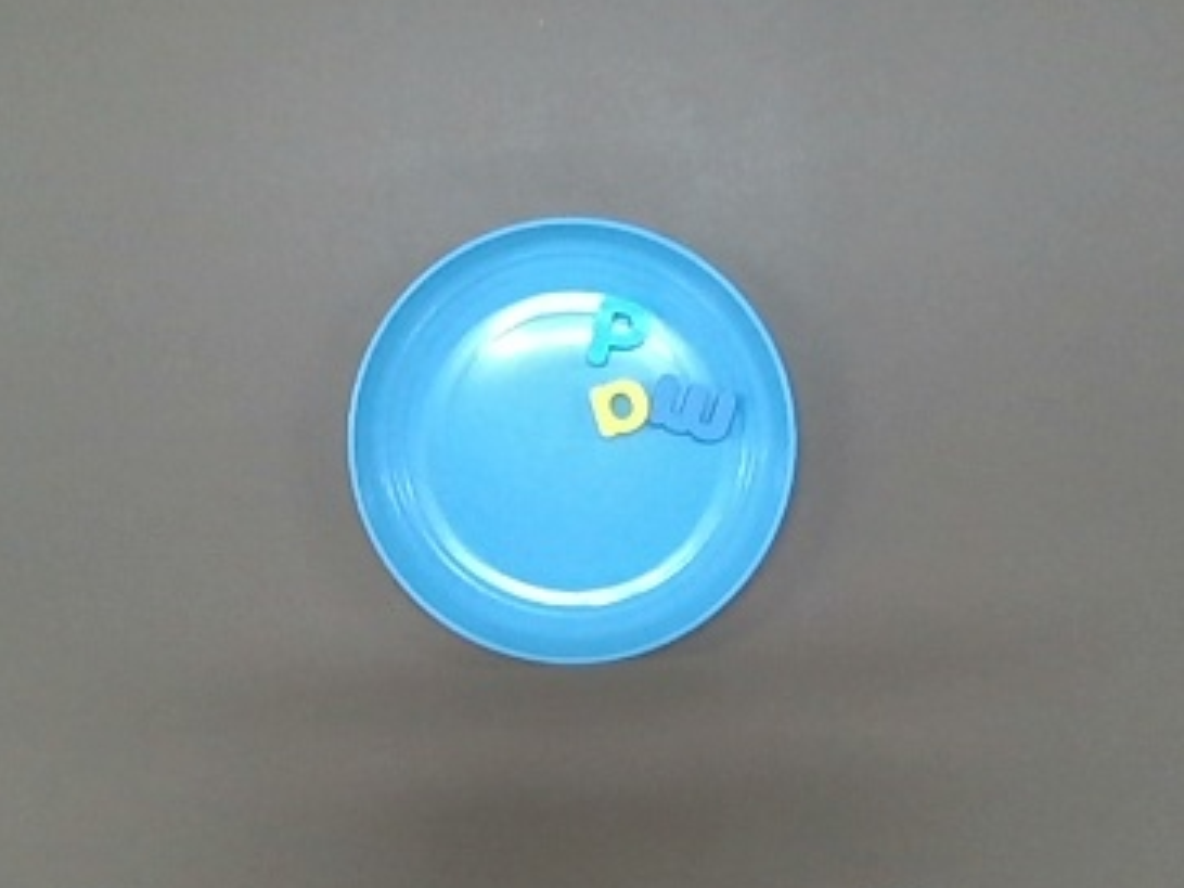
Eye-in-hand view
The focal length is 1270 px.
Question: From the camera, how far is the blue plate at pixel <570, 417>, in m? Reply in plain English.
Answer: The blue plate at pixel <570, 417> has a depth from the camera of 0.573 m.

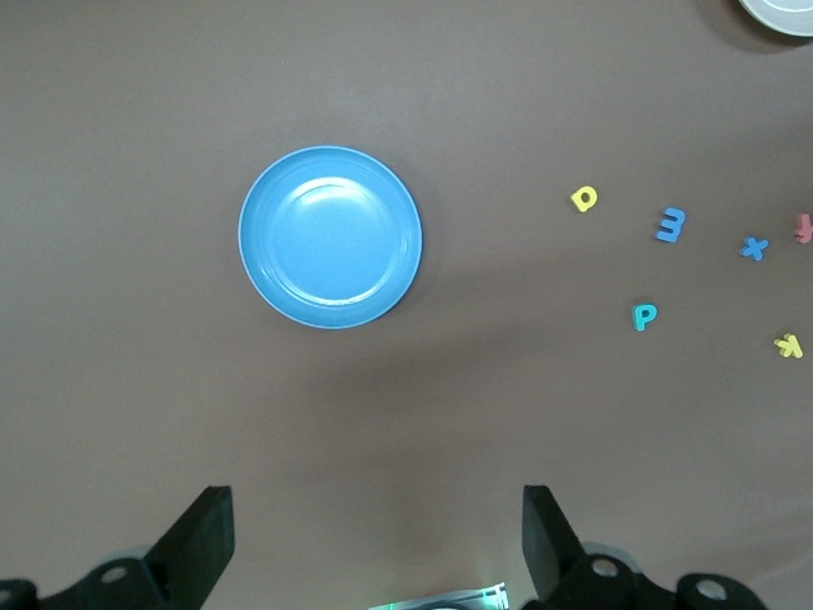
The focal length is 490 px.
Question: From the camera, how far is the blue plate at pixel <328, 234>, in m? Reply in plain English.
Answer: The blue plate at pixel <328, 234> has a depth from the camera of 0.547 m.

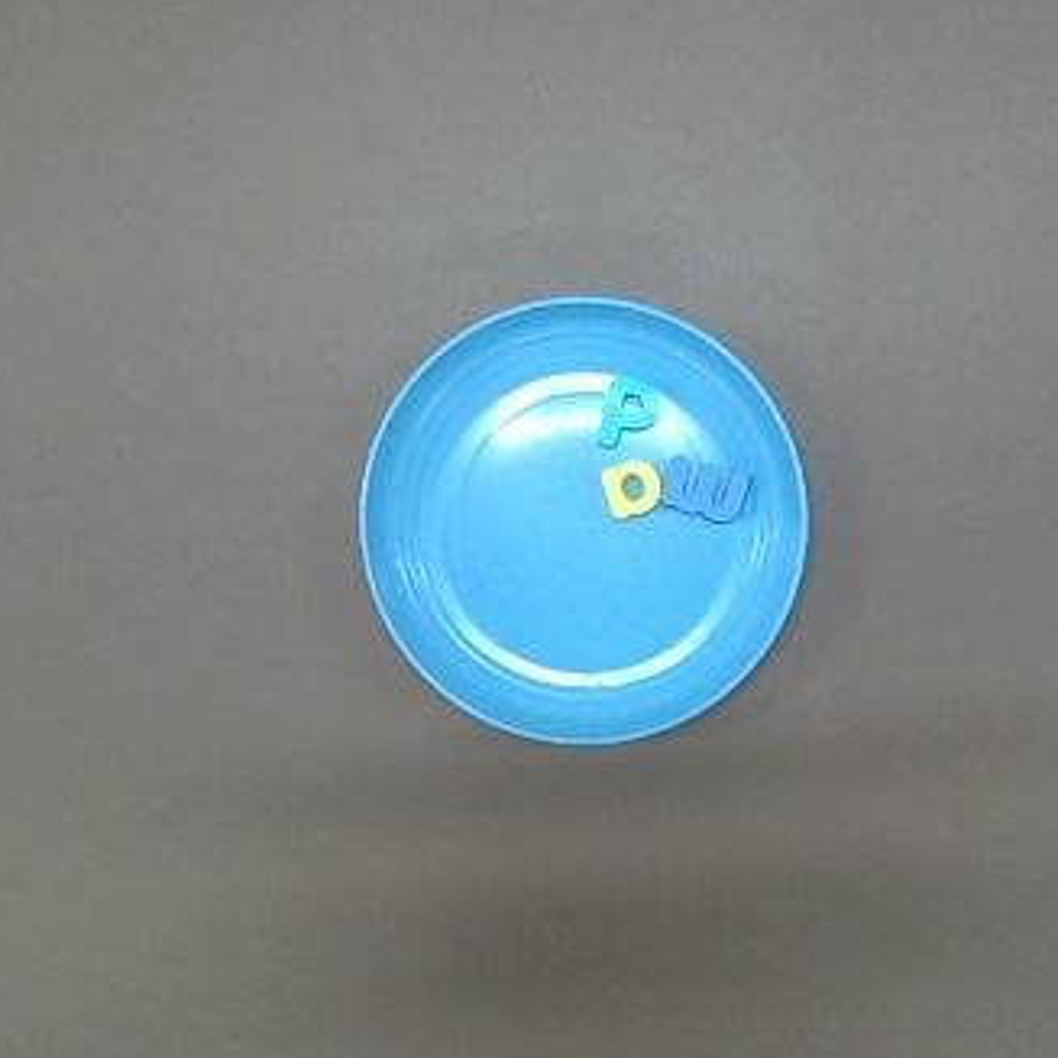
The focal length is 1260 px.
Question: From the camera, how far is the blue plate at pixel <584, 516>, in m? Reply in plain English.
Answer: The blue plate at pixel <584, 516> has a depth from the camera of 0.569 m.

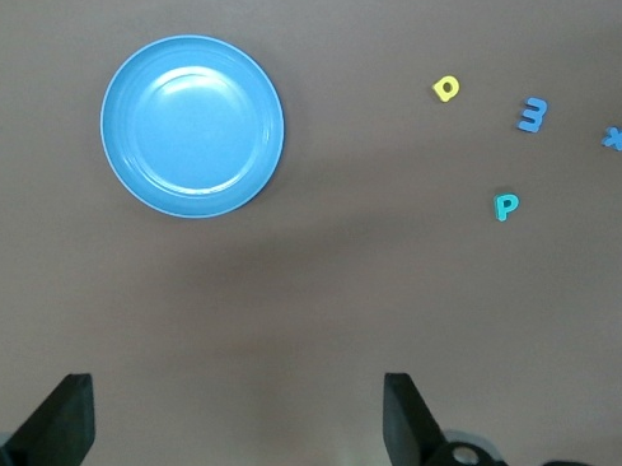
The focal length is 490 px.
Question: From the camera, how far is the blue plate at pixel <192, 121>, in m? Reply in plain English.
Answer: The blue plate at pixel <192, 121> has a depth from the camera of 0.548 m.

